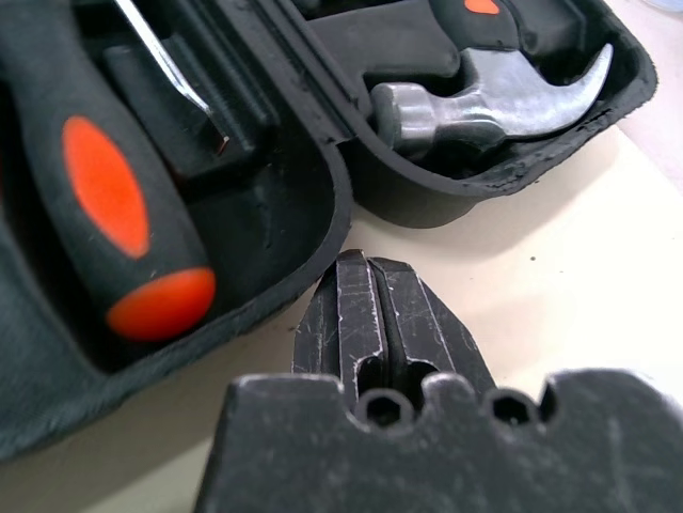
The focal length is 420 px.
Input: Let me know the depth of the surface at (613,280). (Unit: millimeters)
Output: Approximately 147 millimeters
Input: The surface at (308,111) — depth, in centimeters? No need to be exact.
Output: Approximately 11 centimeters
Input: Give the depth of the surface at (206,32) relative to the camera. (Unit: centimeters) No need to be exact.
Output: Approximately 12 centimeters
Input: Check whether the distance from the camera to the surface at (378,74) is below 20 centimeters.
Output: Yes
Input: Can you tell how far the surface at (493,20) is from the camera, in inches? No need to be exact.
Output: Approximately 6 inches
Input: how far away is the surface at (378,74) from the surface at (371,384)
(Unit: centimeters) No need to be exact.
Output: Approximately 10 centimeters
